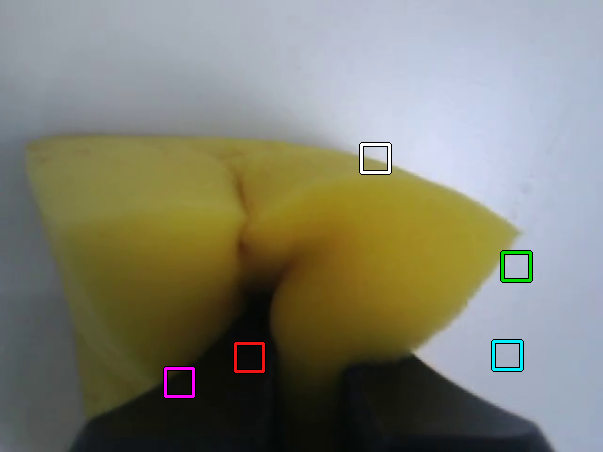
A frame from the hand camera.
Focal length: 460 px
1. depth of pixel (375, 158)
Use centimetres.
14.0 cm
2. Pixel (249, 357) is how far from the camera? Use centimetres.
8.6 cm
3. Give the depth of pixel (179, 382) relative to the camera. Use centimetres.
7.5 cm
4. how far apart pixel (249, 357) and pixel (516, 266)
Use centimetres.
11.6 cm
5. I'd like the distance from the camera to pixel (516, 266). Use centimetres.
16.4 cm
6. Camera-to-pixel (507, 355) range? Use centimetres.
17.6 cm
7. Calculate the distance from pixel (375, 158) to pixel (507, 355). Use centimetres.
9.6 cm
